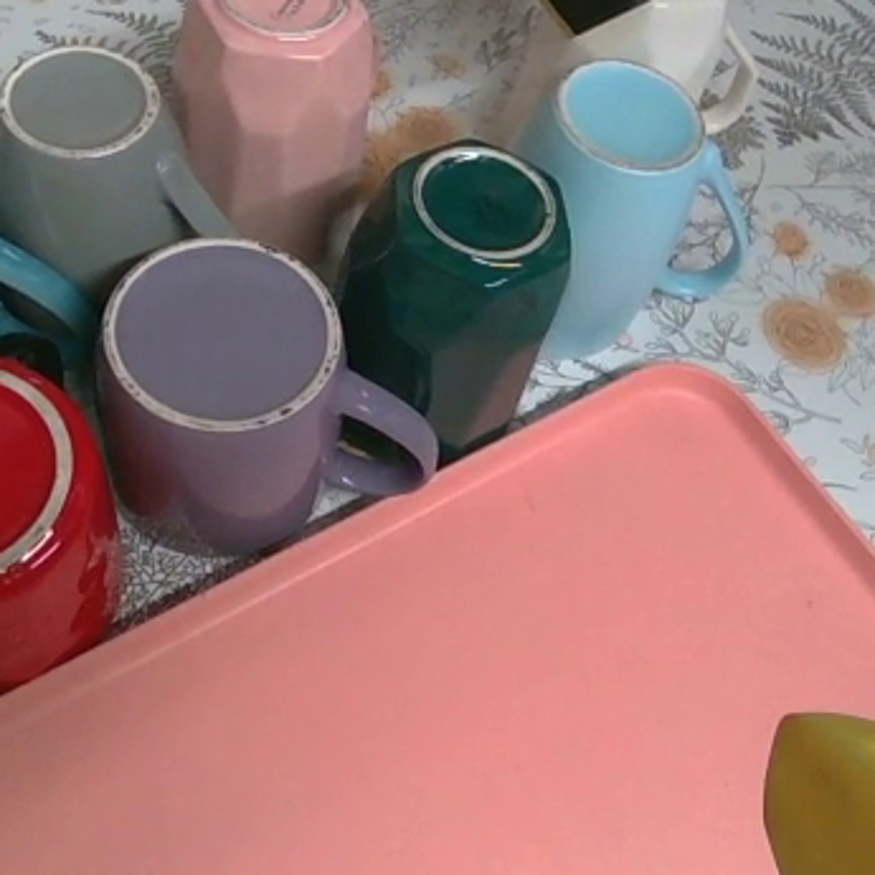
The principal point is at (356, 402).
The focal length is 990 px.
Using the camera's axis convention (x right, y down, z forward), give the vector in m that goes from the gripper's fingertips to the dark green mug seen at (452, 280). 0.028, -0.072, 0.212
What would the camera-frame (x right, y down, z forward) coordinates of the handle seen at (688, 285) be, in m, if you shifted the origin to the gripper's fingertips? 0.145, -0.086, 0.342
